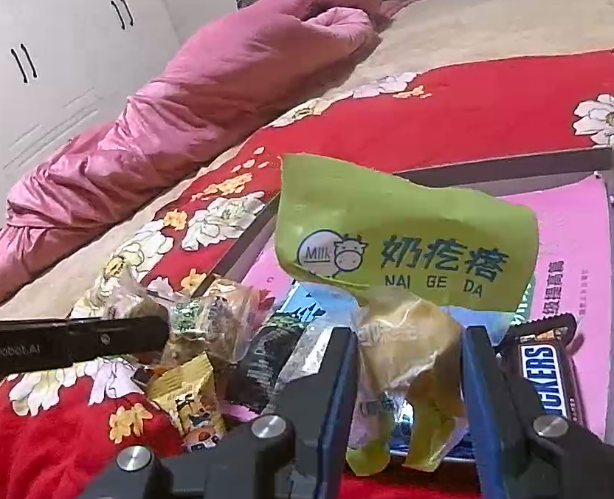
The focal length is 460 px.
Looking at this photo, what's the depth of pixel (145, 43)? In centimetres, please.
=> 263.6cm.
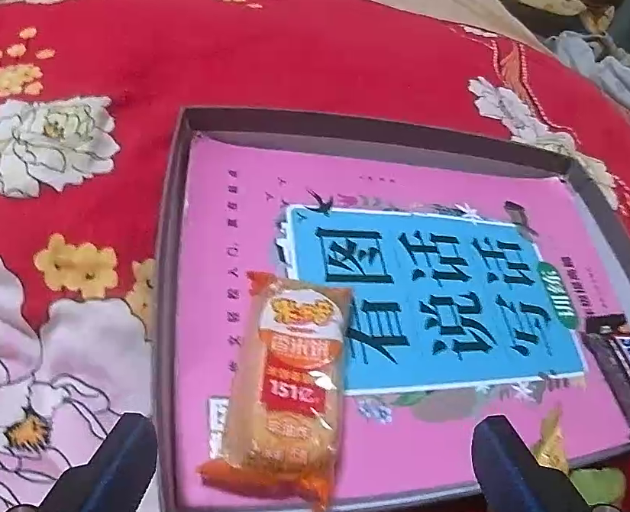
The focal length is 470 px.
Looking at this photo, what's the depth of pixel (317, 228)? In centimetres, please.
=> 26.3cm.
